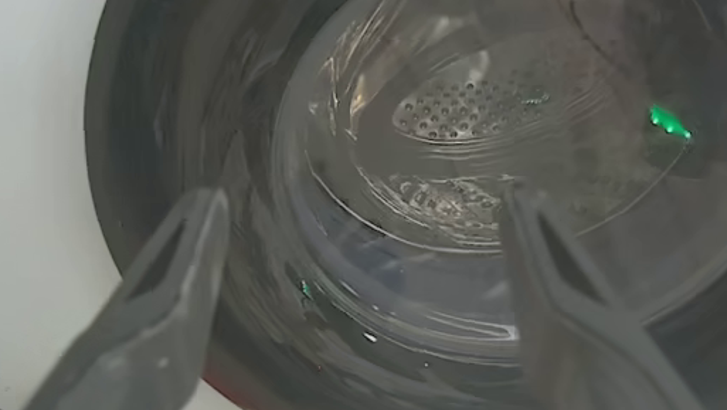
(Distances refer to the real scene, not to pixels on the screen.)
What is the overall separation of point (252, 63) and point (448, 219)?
19.4 cm

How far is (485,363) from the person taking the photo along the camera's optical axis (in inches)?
20.07

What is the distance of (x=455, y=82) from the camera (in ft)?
1.425

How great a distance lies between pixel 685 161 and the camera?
1.447ft

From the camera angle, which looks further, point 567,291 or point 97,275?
point 97,275

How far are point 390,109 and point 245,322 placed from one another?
170 millimetres

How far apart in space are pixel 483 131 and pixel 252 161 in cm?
15.3

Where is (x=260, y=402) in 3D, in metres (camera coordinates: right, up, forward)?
(-0.073, -0.138, 0.497)

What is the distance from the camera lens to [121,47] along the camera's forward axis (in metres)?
0.347

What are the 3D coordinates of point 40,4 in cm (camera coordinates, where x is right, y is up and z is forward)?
(-17.4, 10.8, 36.8)

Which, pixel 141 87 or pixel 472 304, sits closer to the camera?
pixel 141 87

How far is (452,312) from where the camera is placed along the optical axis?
515mm

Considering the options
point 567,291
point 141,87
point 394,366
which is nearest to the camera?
point 567,291

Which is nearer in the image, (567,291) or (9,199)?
(567,291)

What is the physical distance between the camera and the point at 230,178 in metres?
0.412

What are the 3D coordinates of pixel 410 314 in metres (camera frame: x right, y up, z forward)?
(0.033, -0.079, 0.507)

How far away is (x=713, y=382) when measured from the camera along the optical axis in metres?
0.478

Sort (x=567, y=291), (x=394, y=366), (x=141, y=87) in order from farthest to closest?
(x=394, y=366) → (x=141, y=87) → (x=567, y=291)

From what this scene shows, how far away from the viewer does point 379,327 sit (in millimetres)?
498

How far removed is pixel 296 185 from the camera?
446 mm

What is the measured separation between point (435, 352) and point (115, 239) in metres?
0.236

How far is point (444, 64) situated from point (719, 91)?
163mm

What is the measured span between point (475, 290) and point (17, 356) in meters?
0.354
